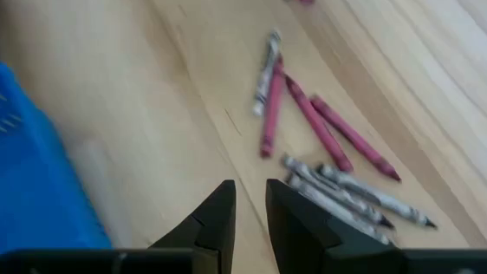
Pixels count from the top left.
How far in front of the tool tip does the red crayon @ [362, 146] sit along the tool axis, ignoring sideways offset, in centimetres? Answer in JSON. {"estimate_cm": 10}
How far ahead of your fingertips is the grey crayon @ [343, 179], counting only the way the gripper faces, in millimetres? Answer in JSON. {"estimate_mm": 86}
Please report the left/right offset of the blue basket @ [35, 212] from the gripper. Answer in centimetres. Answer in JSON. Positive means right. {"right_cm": -15}
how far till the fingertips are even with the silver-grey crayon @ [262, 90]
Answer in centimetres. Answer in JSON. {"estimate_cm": 13}
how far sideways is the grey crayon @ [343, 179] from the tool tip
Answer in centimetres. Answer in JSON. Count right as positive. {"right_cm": 7}
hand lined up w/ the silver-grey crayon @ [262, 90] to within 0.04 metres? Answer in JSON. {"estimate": true}
